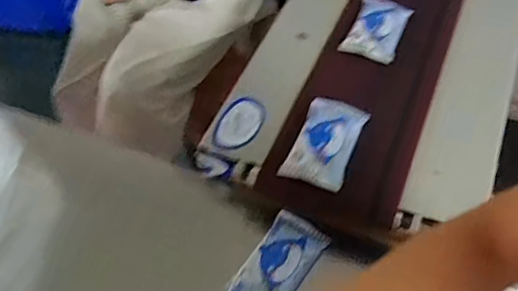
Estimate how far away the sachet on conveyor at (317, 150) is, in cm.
73.8
